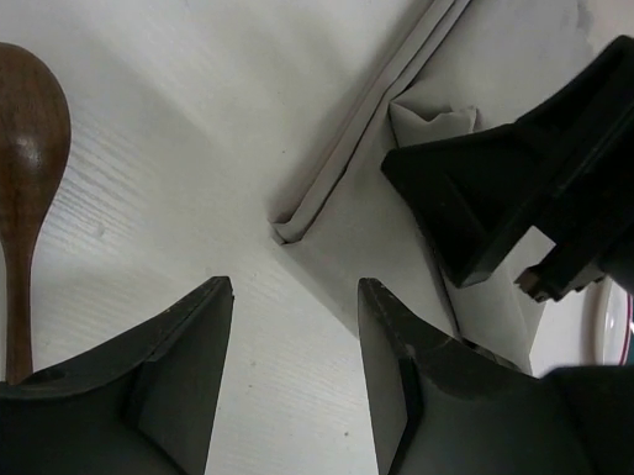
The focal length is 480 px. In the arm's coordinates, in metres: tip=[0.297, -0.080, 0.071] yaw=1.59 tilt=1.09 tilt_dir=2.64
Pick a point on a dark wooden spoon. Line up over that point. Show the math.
Dark wooden spoon: at (11, 141)
Where the gripper would land: (192, 272)
Gap right in the picture ≈ -0.068 m
Gap up in the picture ≈ 0.043 m
Picture right, in the arm's axes = (cos(yaw), sin(yaw)) = (cos(1.59), sin(1.59)) = (-0.019, 1.000)
Picture up, in the arm's axes = (-sin(yaw), cos(yaw)) = (-1.000, -0.019)
Move = gap right * picture right + gap up * picture up = -0.068 * (-0.019, 1.000) + 0.043 * (-1.000, -0.019) = (-0.042, -0.069) m
New position = tip + move = (0.297, -0.080) + (-0.042, -0.069) = (0.255, -0.149) m
Length of the move = sqrt((-0.042)^2 + (-0.069)^2) = 0.081 m
Already lined up (within 0.02 m)? 0.081 >= 0.02, so no
